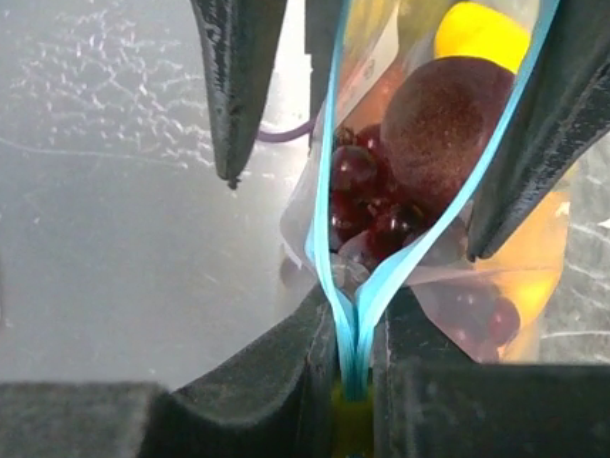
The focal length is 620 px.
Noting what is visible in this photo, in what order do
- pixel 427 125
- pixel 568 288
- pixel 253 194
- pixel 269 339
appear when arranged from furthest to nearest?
1. pixel 253 194
2. pixel 568 288
3. pixel 427 125
4. pixel 269 339

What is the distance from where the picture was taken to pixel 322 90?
48.1 centimetres

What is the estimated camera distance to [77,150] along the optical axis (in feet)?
1.802

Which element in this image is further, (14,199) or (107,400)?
(14,199)

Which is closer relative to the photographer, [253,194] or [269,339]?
[269,339]

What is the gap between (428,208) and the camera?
0.205 metres

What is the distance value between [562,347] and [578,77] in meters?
0.386

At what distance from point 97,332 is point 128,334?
0.029 metres

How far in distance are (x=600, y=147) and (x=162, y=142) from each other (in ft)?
1.136

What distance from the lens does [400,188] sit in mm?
209

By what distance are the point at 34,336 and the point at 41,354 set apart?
0.056 ft

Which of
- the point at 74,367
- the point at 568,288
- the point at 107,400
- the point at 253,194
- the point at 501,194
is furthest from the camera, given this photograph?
the point at 74,367

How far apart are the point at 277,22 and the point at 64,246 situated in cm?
47.7

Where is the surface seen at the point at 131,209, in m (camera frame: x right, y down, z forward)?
(-0.141, -0.017, 0.536)

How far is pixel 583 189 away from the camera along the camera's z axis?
43.0cm

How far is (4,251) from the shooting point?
0.575 metres

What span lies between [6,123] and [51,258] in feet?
0.410

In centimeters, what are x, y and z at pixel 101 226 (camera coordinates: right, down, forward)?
(-16.8, -0.3, 54.6)

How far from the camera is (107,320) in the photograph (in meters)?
0.548

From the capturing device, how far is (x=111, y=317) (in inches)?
21.51

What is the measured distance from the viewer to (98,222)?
0.546 m

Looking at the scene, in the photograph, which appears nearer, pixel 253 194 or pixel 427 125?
pixel 427 125

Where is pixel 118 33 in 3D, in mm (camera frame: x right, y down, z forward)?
(-154, -164, 533)
